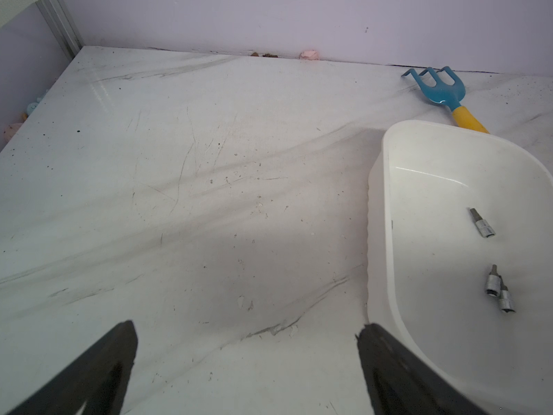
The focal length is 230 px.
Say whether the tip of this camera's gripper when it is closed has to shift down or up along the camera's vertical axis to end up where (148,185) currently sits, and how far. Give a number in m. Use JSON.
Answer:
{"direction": "up", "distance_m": 0.075}

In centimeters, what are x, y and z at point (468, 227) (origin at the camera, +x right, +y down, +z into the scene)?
(22.1, 2.2, 29.9)

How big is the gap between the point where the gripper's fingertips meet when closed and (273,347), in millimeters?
137

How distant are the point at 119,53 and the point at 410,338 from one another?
58.2cm

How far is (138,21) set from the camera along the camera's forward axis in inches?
15.46

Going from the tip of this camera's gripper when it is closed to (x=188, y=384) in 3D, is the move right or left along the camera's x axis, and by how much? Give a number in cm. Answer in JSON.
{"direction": "left", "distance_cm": 6.4}

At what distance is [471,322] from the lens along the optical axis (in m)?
0.24

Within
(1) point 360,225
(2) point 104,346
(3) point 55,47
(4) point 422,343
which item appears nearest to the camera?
(2) point 104,346

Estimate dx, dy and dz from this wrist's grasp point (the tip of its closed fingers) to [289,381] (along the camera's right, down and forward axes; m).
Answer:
(0.021, 0.089, 0.108)

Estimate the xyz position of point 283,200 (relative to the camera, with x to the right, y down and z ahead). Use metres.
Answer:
(0.006, -0.008, 0.289)

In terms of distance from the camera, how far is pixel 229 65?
420mm

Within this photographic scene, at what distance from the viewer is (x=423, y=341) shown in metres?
0.23

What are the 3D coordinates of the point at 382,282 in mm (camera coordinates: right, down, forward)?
(83, 56, 199)

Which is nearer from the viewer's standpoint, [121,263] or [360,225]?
[121,263]

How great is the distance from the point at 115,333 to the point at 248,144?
281 millimetres

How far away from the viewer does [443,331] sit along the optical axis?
9.34 inches

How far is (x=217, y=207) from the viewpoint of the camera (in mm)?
276

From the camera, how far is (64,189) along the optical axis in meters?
0.26

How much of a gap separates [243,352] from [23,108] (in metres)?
0.49

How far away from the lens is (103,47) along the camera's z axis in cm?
41.4

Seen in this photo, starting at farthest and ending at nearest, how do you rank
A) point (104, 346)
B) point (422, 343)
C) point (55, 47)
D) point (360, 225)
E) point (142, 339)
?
point (55, 47) → point (360, 225) → point (422, 343) → point (142, 339) → point (104, 346)

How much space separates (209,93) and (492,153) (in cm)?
38.3

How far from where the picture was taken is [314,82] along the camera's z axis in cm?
41.7

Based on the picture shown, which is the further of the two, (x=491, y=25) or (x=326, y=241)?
(x=491, y=25)

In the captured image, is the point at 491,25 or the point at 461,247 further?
the point at 491,25

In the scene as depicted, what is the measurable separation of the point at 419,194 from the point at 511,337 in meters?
0.15

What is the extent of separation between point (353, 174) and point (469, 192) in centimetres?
14.4
